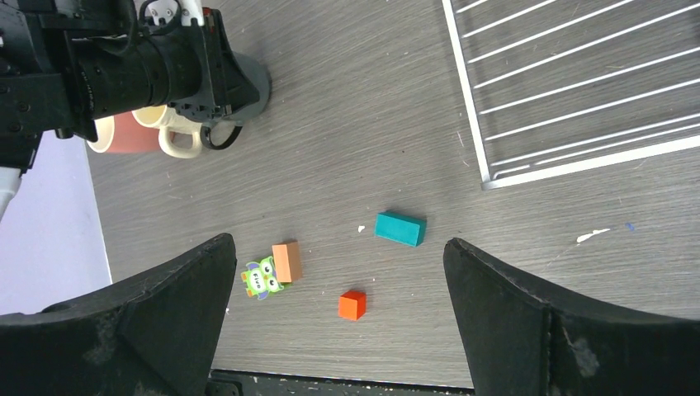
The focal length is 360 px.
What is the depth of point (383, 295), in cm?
42.6
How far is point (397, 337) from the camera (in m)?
0.42
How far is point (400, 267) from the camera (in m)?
0.41
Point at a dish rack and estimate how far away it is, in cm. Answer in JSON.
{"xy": [579, 77], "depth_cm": 31.3}
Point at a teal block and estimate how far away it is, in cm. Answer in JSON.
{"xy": [402, 228], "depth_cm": 38.0}
